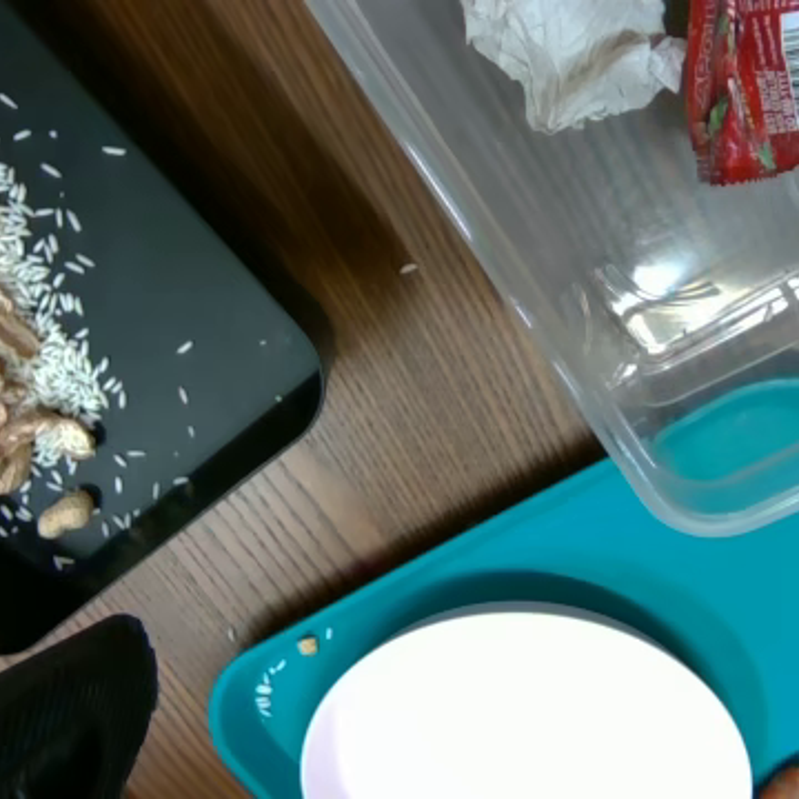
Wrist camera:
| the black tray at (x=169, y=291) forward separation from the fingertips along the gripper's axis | 6.8 in |
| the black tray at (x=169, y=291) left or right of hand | left |
